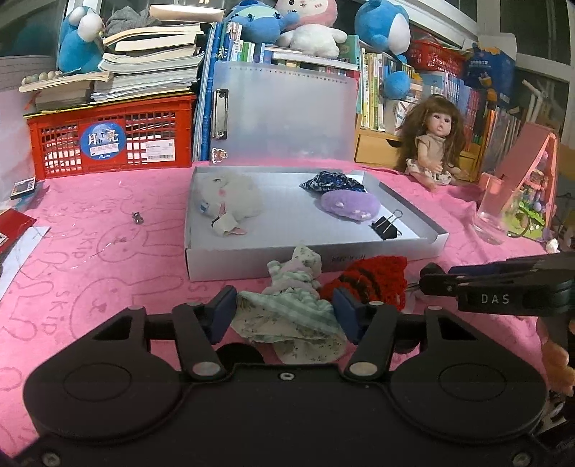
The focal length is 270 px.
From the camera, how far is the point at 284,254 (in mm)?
234

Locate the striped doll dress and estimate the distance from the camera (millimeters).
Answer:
(287, 309), 139 millimeters

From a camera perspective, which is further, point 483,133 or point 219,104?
point 483,133

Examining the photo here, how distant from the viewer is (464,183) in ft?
1.985

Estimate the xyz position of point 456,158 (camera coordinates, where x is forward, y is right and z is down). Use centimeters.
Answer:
(59.1, 45.4, -18.0)

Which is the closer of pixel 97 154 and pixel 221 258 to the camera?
pixel 221 258

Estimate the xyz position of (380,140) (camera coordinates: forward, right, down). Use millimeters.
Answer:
(622, 238, -217)

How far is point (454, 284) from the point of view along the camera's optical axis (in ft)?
0.569

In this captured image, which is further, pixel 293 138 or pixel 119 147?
pixel 293 138

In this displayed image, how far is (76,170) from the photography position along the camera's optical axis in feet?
1.393

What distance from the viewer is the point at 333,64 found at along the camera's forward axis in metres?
0.523

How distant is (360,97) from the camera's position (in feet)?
2.044

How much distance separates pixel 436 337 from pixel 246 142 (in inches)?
20.00

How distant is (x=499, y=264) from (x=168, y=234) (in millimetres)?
341

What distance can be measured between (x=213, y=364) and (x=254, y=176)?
380 millimetres

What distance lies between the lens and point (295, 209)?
1.208 ft

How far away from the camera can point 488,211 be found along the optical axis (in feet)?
1.307

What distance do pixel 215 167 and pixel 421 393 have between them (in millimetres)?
404
